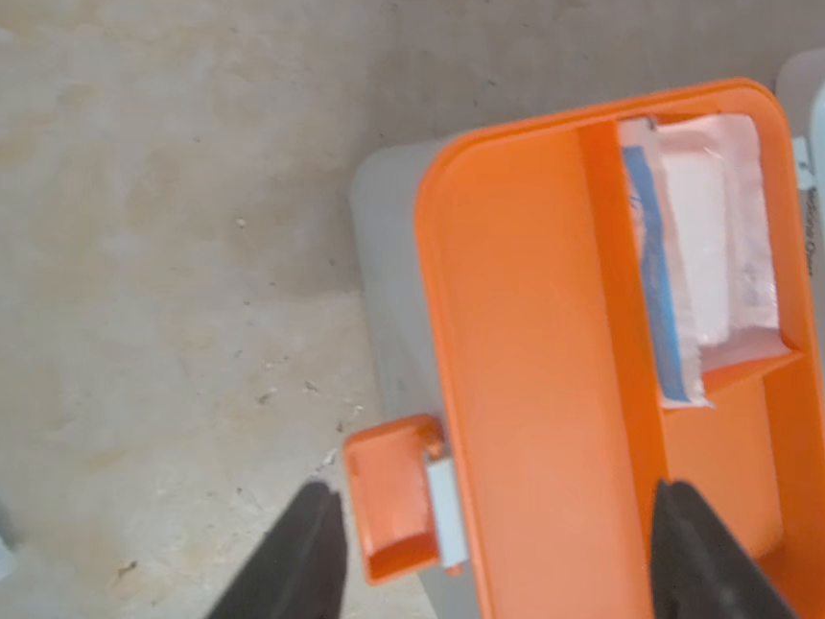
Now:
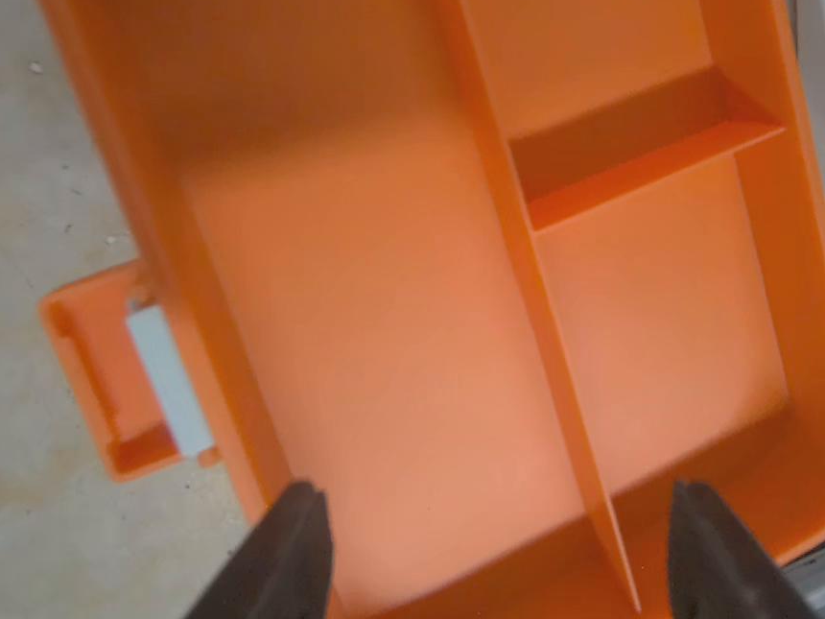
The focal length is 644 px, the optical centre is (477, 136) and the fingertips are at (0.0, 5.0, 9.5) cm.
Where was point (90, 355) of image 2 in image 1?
[368, 489]
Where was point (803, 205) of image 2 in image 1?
[811, 404]
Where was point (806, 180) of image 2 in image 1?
[814, 388]
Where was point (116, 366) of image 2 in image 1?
[388, 498]
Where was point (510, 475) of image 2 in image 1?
[617, 587]
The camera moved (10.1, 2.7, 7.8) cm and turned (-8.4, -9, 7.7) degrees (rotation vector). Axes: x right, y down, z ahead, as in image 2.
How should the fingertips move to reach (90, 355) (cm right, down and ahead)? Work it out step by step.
In image 1: (368, 489)
Lens distortion: small
Corrected for the turn = (368, 489) rotated by (8.4, 9, -7.7) degrees = (512, 376)
Shift in x = 512 - 90 = 422 px
Pixels from centre = 512 - 477 = 35 px
Depth = (focal length · move right - pixels from centre · move ahead) / shift = (644 · 10.1 - 35 · 7.8) / 422 = (6504.4 - 273) / 422 = 6231.4 / 422 = 14.8 cm
Right of the camera ≈ -8.9 cm
Down from the camera ≈ 4.7 cm
Offset = (right, down, depth) - fingertips = (-8.9, 4.7, 14.8) - (0.0, 5.0, 9.5) = (-8.9, -0.3, 5.3) cm
Between the fingers? no
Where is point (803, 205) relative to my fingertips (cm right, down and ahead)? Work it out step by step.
In image 1: (811, 404)
Lens distortion: small
Corrected for the turn = (811, 404) rotated by (8.4, 9, -7.7) degrees = (962, 265)
Shift in x = 962 - 803 = 159 px
Pixels from centre = 962 - 477 = 485 px
Depth = (focal length · move right - pixels from centre · move ahead) / shift = (644 · 10.1 - 485 · 7.8) / 159 = (6504.4 - 3783) / 159 = 2721.4 / 159 = 17.1 cm
Right of the camera = (x - centre x) · depth / focal length = (803 - 477) · 17.1 / 644 = 8.7 cm
Down from the camera = (y - centre y) · depth / focal length = (205 - 136) · 17.1 / 644 = 1.8 cm
Offset = (right, down, depth) - fingertips = (8.7, 1.8, 17.1) - (0.0, 5.0, 9.5) = (8.7, -3.2, 7.6) cm
Between the fingers? no
